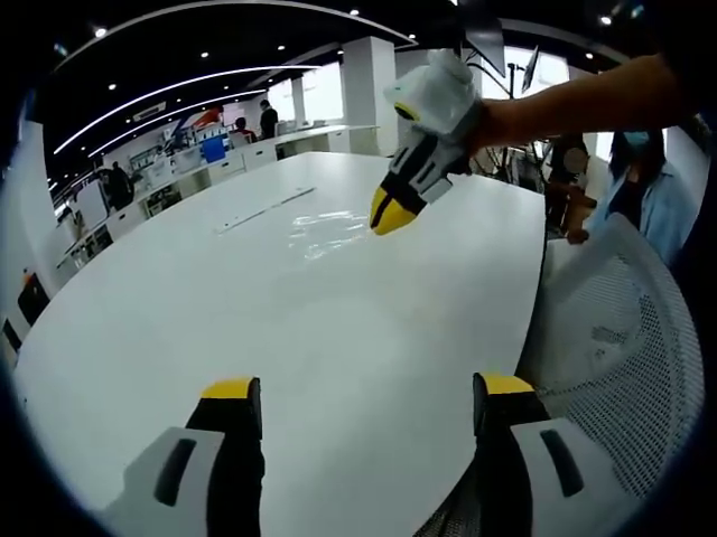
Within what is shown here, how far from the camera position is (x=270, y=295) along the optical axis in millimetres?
303

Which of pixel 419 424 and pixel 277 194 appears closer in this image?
pixel 419 424

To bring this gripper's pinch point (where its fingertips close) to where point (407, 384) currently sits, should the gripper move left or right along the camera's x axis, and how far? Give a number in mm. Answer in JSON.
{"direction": "right", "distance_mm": 41}

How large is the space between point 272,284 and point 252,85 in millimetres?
7410

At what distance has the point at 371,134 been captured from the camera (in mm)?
3458

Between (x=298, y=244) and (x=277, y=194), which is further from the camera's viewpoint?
(x=277, y=194)

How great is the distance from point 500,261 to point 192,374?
457 mm

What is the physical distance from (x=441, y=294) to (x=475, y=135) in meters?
0.19

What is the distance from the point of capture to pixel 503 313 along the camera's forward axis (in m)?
0.25

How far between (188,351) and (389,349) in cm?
24.7

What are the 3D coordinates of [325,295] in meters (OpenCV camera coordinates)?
(-0.051, 0.032, 0.299)

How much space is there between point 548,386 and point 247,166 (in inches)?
102.91

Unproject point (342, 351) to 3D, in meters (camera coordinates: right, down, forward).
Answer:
(-0.024, 0.083, 0.232)

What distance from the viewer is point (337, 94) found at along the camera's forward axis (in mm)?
3968

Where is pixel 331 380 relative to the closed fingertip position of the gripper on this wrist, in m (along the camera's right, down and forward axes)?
(-0.030, 0.053, 0.082)

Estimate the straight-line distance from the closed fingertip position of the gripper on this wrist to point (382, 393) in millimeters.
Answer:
93

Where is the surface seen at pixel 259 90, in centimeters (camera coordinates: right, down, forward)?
(-302.4, -516.1, 480.6)

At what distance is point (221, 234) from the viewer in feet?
1.54

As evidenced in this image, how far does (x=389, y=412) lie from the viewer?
0.18 meters

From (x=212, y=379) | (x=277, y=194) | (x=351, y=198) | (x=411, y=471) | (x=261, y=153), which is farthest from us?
(x=261, y=153)

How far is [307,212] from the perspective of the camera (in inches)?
20.44

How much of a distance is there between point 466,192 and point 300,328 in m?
0.55

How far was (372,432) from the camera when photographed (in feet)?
0.54

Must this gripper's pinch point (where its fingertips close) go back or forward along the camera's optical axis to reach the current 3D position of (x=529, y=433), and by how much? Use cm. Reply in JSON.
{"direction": "back", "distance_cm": 7.3}

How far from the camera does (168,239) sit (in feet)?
1.62

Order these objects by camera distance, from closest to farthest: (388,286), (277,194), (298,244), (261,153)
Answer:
(388,286) → (298,244) → (277,194) → (261,153)
